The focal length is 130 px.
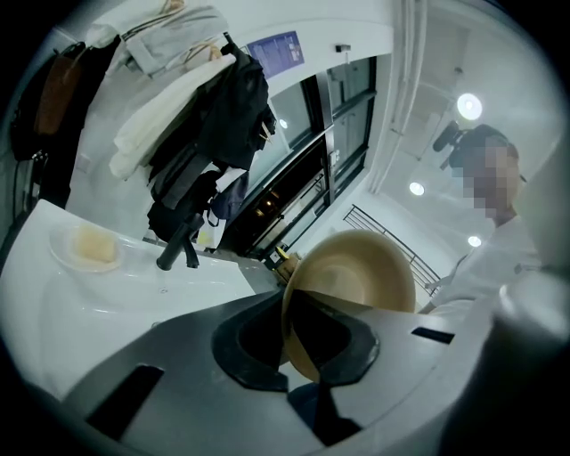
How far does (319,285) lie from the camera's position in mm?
123

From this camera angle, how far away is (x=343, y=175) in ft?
11.541

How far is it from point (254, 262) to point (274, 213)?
3.957 ft

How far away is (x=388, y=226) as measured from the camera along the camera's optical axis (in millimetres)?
4232

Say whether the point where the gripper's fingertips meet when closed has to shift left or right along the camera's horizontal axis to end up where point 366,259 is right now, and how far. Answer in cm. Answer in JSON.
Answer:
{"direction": "right", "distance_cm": 7.1}

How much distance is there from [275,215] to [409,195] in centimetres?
471.6

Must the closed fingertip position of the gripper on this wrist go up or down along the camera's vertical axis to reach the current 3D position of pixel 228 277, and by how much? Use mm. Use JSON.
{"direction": "down", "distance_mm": 154}

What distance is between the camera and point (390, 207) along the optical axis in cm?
442.1

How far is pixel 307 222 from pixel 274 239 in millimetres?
1227

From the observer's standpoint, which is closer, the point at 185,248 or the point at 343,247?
the point at 343,247

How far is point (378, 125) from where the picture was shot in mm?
2520

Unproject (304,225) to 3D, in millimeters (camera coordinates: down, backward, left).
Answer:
(19, -3863, -467)

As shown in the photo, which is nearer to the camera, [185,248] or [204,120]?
[185,248]

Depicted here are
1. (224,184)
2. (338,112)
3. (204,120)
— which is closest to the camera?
(204,120)

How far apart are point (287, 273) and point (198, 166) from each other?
9.230 feet

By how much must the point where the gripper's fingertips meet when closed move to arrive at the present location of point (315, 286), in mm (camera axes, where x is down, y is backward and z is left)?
(6, -12, -19)

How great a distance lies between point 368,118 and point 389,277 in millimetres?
4163

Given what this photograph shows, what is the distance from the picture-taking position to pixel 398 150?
2.952 meters

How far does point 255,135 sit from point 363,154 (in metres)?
4.210

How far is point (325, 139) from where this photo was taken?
75.60 inches

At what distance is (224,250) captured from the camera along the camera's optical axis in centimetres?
226.7

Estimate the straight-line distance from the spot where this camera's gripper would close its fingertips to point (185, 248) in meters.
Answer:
0.277

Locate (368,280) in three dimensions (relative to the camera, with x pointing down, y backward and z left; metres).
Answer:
(0.059, -0.125, -0.085)

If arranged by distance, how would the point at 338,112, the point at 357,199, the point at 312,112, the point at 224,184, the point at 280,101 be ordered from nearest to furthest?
1. the point at 224,184
2. the point at 280,101
3. the point at 312,112
4. the point at 338,112
5. the point at 357,199

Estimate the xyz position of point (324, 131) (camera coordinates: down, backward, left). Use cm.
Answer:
(-144.2, -178.3, -56.1)

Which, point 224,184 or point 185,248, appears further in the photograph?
point 224,184

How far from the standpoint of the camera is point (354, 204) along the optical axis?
4808 millimetres
